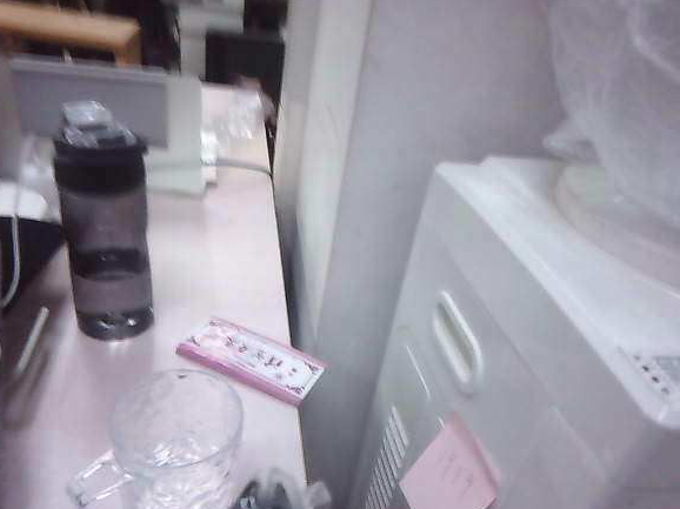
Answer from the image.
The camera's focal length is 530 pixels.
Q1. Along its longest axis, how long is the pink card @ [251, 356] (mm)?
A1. 130 mm.

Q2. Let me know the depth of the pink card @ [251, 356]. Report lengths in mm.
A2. 504 mm.

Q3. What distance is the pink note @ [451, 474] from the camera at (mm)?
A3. 379 mm.

